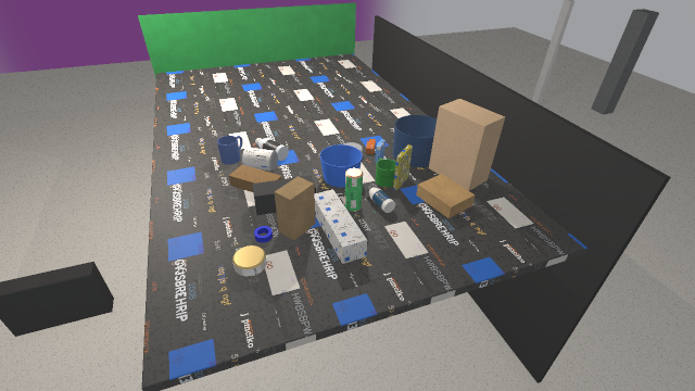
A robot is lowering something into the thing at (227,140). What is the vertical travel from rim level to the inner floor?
7.9 centimetres.
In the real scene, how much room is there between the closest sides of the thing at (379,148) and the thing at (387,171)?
4.0 centimetres.
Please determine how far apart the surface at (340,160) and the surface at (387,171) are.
20.0 centimetres.
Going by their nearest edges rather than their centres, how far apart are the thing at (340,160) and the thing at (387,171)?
5.1 centimetres.
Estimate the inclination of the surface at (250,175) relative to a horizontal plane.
2 degrees.
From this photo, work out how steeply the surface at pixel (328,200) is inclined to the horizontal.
0 degrees.
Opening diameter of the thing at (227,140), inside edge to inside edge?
6.8 centimetres.
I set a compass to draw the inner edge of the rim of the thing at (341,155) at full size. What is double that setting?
14.0 centimetres.
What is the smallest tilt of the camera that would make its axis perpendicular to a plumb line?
37 degrees.
